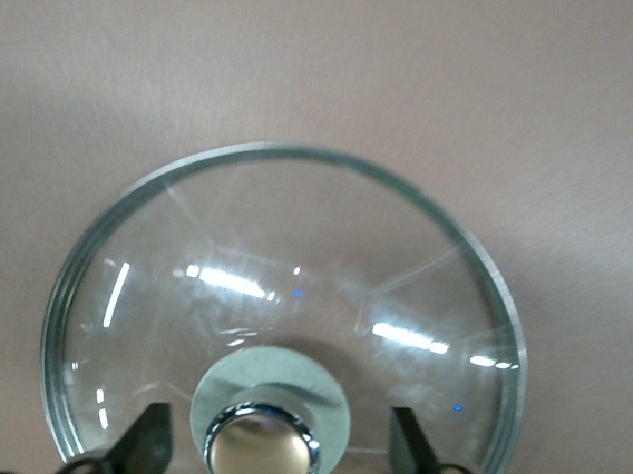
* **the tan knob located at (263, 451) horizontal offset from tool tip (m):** left by 0.006
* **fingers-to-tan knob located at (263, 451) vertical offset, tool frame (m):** down by 0.002
